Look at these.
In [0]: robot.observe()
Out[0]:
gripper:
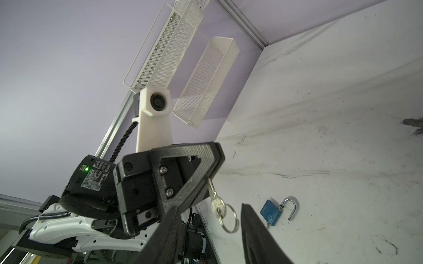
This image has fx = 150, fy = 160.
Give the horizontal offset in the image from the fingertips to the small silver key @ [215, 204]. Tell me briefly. Probably 6 mm right.
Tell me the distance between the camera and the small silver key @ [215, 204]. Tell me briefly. It's 122 mm away.
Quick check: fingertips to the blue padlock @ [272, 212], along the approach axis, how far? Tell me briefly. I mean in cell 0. 147 mm.
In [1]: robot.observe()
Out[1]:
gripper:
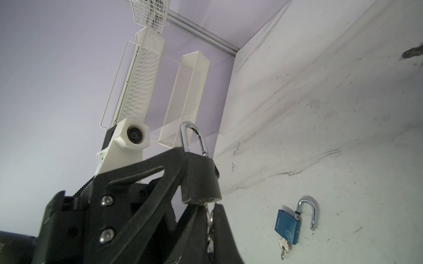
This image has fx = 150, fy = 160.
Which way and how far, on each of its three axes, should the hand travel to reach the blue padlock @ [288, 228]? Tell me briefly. You'd move 132 mm right, 161 mm down and 85 mm forward.
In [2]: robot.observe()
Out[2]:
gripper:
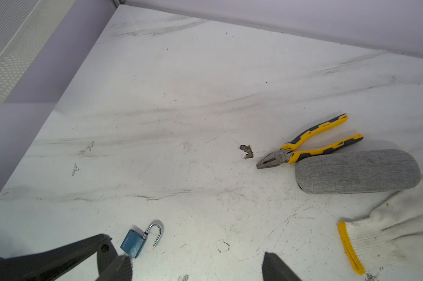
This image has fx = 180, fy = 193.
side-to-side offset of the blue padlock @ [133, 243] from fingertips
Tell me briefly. Probably 112 mm left.
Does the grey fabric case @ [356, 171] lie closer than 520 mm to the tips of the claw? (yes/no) Yes
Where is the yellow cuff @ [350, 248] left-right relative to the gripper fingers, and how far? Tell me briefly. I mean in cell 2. Close to 234 mm right.
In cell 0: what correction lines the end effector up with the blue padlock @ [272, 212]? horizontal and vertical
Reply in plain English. 141 mm right and 212 mm down to line up with the blue padlock @ [272, 212].
